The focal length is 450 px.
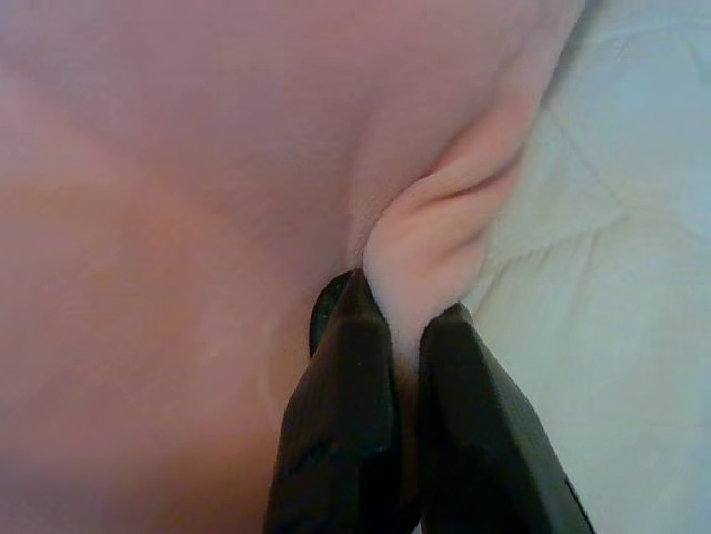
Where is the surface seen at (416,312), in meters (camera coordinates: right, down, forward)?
(0.010, 0.008, 0.075)

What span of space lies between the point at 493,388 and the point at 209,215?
6.4cm

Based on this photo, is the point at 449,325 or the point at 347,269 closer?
the point at 449,325

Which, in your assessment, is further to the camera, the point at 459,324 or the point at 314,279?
the point at 314,279

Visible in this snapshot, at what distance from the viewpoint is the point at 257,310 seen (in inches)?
3.70

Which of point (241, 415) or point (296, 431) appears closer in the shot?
point (296, 431)

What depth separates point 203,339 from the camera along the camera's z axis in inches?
3.59

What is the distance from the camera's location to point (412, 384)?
0.073m

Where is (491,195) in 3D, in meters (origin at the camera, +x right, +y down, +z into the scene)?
(0.029, -0.015, 0.097)

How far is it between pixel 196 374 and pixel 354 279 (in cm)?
3.8

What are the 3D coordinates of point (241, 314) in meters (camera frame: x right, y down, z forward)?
(-0.024, 0.010, 0.093)

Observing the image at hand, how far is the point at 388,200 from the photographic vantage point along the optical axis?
0.288 ft

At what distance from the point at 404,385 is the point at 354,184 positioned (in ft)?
0.133

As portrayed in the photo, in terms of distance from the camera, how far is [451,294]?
78 millimetres

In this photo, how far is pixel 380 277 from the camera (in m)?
0.080

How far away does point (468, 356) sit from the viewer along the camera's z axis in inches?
2.67

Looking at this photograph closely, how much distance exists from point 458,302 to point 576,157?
0.224 ft

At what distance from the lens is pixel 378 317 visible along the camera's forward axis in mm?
73

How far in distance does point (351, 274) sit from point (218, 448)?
0.042 m

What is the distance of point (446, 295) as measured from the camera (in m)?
0.078

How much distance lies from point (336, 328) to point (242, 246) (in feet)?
0.114
